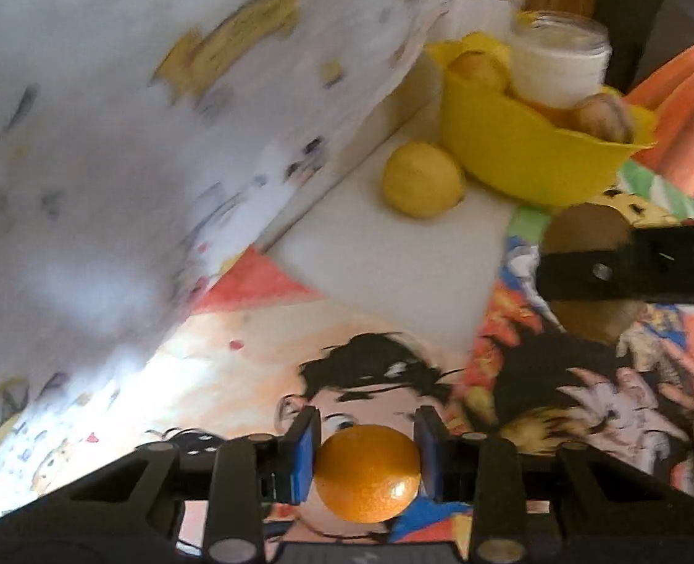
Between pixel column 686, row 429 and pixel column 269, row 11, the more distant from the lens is pixel column 686, row 429.
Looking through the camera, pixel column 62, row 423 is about 130 millimetres away.
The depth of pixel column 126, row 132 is 107 millimetres.
